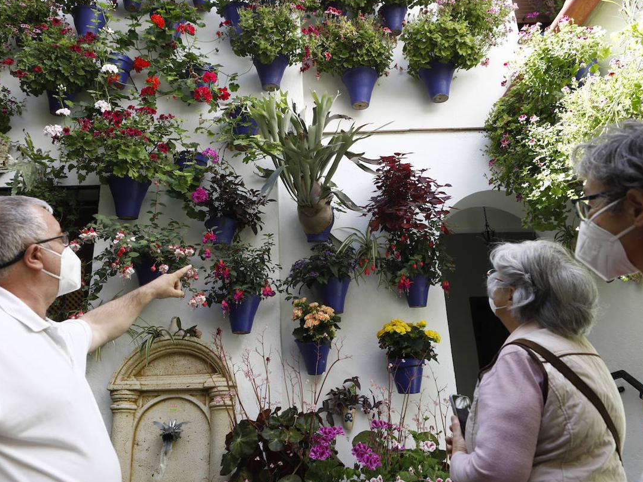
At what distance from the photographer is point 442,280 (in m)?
4.06

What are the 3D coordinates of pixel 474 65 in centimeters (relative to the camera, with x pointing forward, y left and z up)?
(466, -122, 140)

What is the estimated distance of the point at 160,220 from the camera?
4.14m

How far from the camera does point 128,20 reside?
15.4 ft

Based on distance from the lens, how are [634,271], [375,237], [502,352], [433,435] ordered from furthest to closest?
[375,237]
[433,435]
[502,352]
[634,271]

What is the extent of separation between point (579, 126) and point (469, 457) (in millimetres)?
2514

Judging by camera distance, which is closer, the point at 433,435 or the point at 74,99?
the point at 433,435

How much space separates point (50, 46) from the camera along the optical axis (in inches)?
166

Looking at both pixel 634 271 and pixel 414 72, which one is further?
pixel 414 72

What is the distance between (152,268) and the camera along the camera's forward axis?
3727mm

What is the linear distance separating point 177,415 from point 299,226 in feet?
5.02

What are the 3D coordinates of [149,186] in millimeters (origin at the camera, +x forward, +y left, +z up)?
(4143, 1226, 389)

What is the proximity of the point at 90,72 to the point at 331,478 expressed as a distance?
324 cm

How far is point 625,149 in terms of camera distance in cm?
127

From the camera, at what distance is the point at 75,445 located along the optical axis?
163cm

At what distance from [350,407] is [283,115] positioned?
2.02m

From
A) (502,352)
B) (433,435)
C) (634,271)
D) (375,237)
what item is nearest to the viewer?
(634,271)

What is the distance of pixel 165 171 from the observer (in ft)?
13.0

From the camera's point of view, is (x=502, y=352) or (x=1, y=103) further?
(x=1, y=103)

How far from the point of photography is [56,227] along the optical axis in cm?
202

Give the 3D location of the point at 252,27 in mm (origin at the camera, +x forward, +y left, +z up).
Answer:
(4377, 519, 1606)

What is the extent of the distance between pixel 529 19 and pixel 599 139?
4657 mm

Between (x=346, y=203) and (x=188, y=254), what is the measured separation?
43.7 inches
